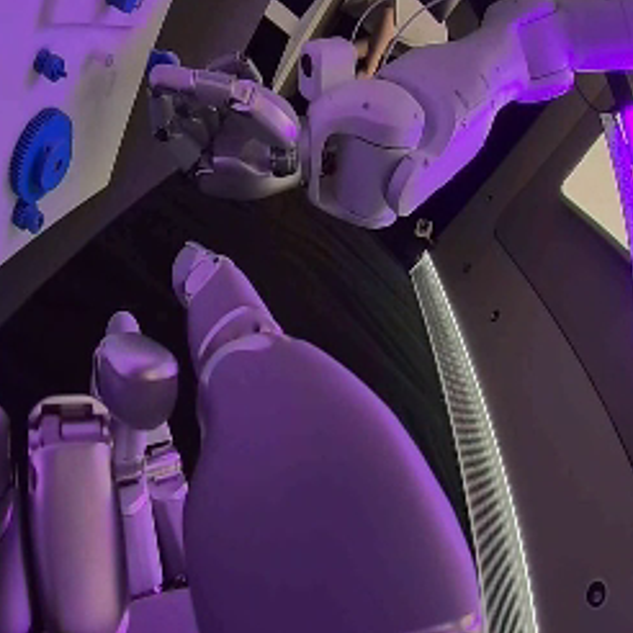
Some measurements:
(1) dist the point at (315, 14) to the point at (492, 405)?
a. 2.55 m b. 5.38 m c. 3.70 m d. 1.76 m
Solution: d. 1.76 m
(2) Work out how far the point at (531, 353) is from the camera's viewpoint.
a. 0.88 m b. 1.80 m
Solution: b. 1.80 m
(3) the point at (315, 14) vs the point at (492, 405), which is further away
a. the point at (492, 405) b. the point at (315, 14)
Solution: a. the point at (492, 405)
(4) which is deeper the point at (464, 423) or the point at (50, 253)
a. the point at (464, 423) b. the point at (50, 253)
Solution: a. the point at (464, 423)
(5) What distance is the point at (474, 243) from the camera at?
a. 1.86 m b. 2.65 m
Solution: b. 2.65 m
